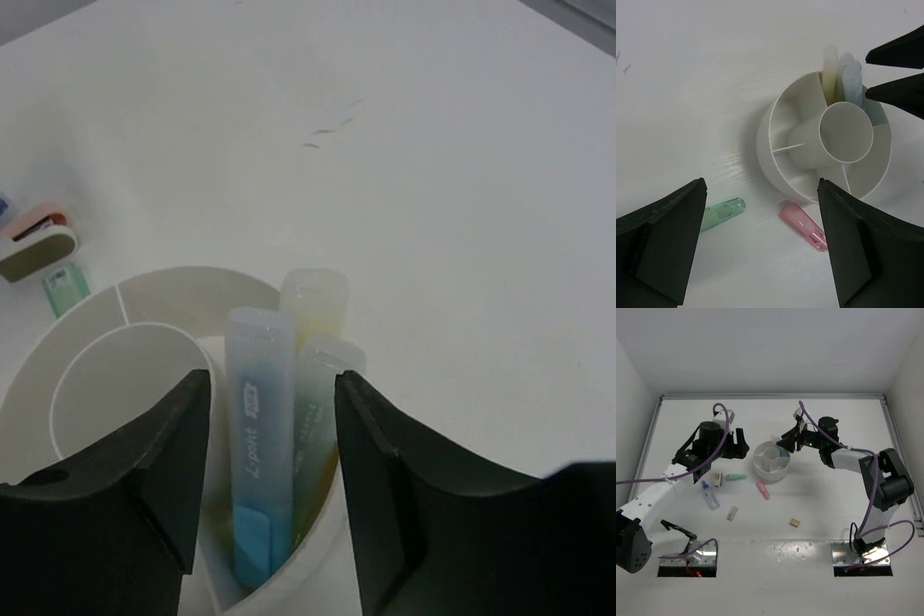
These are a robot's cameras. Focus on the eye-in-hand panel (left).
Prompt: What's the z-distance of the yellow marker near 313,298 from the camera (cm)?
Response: 16.8

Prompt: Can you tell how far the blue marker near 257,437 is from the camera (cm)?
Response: 16.7

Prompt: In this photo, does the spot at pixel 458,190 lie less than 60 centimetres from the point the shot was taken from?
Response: yes

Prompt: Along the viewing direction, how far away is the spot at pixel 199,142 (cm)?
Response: 41.4

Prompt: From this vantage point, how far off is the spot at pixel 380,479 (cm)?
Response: 9.1

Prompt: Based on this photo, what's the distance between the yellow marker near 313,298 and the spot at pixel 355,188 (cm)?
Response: 21.6

